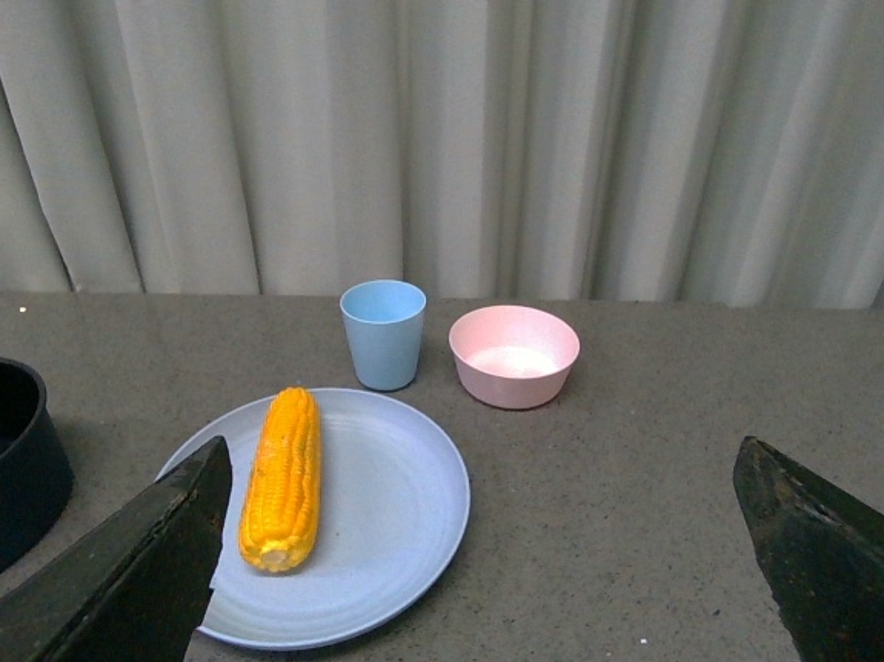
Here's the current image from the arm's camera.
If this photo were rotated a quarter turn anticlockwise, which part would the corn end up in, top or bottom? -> bottom
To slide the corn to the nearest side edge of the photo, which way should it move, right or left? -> left
